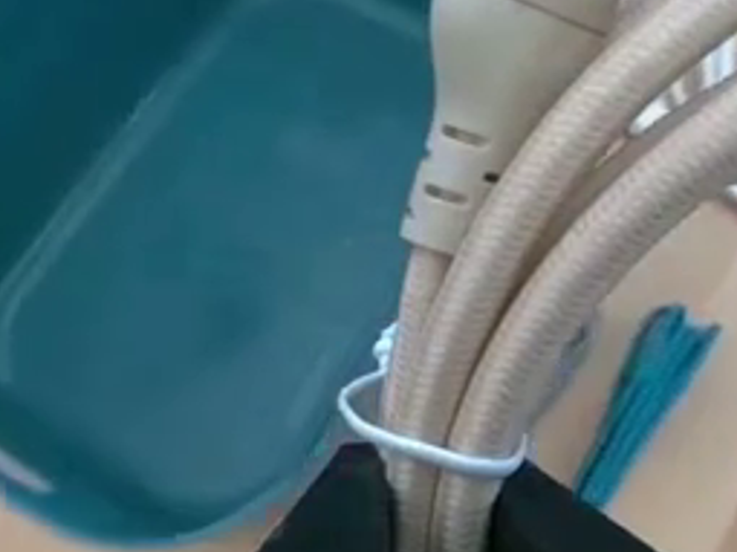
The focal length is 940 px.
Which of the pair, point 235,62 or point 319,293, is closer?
point 319,293

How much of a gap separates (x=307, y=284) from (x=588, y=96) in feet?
0.966

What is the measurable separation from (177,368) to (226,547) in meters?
0.073

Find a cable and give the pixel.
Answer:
(619, 221)

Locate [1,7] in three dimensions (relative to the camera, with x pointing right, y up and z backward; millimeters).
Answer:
(-127, 93, -322)

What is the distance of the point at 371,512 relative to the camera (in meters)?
0.086

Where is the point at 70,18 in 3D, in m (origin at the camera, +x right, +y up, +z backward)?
(-0.113, 0.097, -0.354)

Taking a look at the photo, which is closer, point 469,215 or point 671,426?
point 469,215

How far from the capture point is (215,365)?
369 mm

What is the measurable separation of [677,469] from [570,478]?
0.132ft

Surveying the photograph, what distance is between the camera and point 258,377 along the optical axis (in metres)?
0.367

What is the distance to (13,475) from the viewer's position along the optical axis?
0.278 m

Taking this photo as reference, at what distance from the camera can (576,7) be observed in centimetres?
9.0

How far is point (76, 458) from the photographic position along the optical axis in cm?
35.0

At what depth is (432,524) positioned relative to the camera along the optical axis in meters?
0.097

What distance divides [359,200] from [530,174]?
0.997 ft

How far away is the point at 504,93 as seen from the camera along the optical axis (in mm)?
92

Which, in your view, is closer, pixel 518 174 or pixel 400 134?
pixel 518 174
